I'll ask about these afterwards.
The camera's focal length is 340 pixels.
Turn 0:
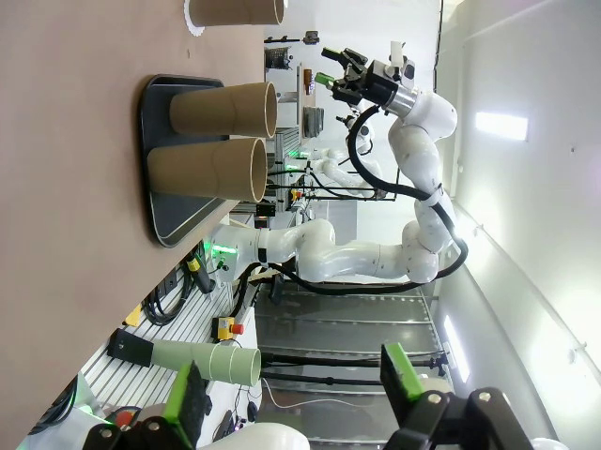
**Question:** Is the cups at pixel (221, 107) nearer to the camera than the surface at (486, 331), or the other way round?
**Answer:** the cups at pixel (221, 107)

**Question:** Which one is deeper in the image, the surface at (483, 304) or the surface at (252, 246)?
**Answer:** the surface at (483, 304)

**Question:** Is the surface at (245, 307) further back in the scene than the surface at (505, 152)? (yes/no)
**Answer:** no

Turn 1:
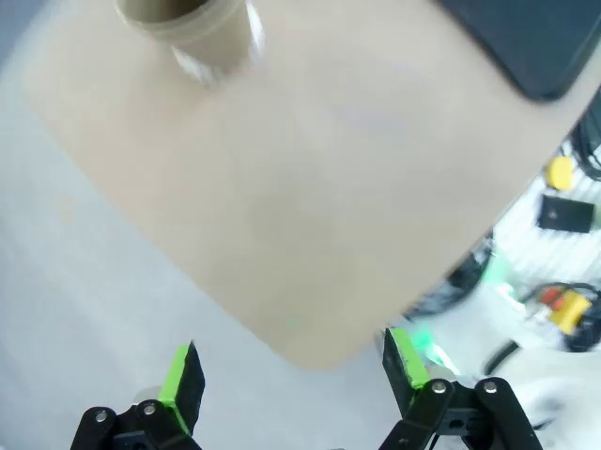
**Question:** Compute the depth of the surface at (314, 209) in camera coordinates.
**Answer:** around 13.9 in

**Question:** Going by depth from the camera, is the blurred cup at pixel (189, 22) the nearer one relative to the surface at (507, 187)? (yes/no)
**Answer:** yes

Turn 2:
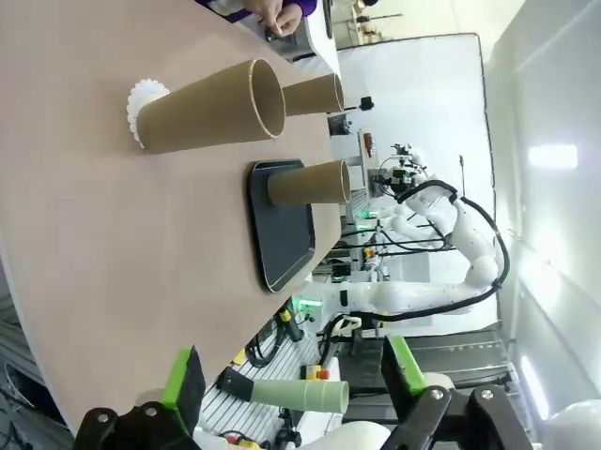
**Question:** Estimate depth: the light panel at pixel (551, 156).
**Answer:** around 105.9 in

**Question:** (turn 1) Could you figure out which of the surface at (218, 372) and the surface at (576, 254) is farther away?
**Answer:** the surface at (218, 372)

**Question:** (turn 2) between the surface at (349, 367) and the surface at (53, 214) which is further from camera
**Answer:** the surface at (349, 367)

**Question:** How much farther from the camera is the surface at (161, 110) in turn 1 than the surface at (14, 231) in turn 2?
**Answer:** 4.4 in

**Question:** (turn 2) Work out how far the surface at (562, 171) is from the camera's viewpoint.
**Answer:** around 99.3 in

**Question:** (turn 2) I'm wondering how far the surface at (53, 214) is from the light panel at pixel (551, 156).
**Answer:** around 149.5 in

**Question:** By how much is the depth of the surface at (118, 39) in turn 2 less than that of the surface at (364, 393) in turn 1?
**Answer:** 34.2 in

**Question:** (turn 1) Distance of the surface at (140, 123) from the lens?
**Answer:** around 12.8 in

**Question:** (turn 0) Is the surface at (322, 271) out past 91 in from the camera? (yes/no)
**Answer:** no

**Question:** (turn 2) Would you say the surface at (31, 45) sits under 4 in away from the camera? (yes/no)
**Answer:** no

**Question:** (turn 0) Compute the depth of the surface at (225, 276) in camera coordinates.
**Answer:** around 41.0 in

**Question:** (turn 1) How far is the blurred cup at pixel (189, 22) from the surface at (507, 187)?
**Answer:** around 14.7 in

